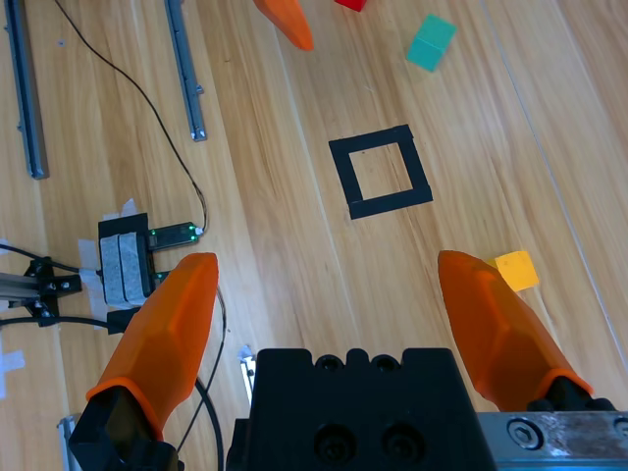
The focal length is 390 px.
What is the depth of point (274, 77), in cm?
48.3
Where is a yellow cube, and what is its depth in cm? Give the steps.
Position in the image: (515, 267)
Edge pixels: (507, 254), (521, 290)
Span in pixels = sqrt((521 - 507)^2 + (290 - 254)^2) = 39 px
Physical span: about 4.0 cm
Distance from the camera = focal length * physical span / span in pixels = 390 * 4.0 / 39 = 40.0 cm
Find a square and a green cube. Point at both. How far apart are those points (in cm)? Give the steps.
Square: pixel (360, 208), depth: about 45.4 cm
Green cube: pixel (433, 39), depth: about 45.6 cm
Difference in the image plane: about 22.1 cm
Depth difference = 45.6 - 45.4 = 0.2 cm
Straight-line distance = sqrt(difference in the image plane^2 + depth difference^2) = sqrt(22.1^2 + 0.2^2) = 22.1 cm
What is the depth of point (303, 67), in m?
0.49
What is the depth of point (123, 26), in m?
0.49
